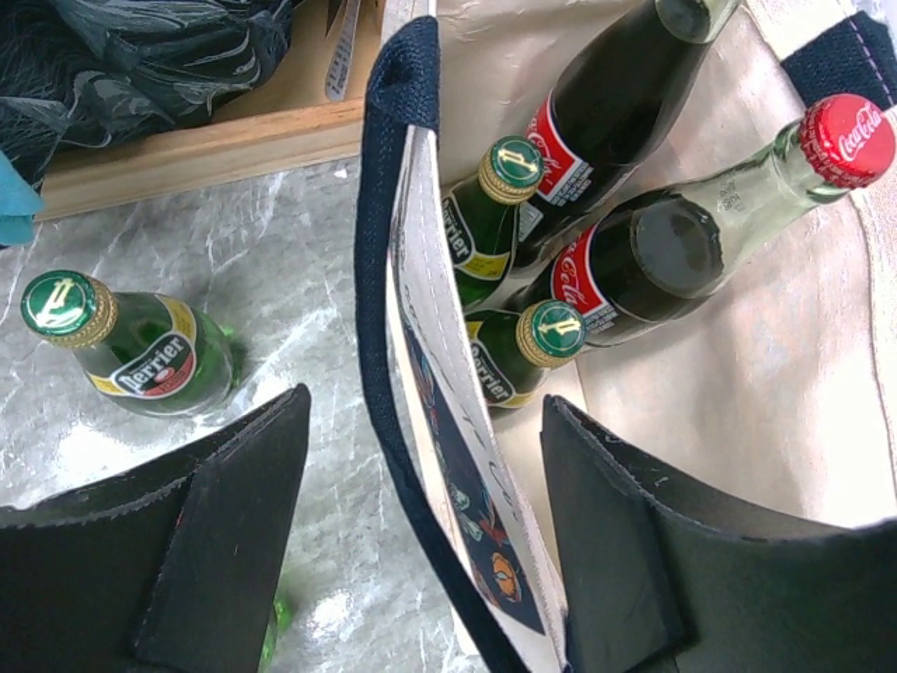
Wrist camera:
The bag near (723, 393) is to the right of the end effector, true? Yep
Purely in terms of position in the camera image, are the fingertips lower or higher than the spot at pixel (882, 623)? Higher
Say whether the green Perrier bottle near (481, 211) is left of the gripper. Nope
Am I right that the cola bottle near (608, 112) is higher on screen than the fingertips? Yep
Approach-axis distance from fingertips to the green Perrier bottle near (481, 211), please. About 139 millimetres
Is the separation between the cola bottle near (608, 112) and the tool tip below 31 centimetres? Yep
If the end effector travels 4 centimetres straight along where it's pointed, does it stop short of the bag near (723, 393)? Yep
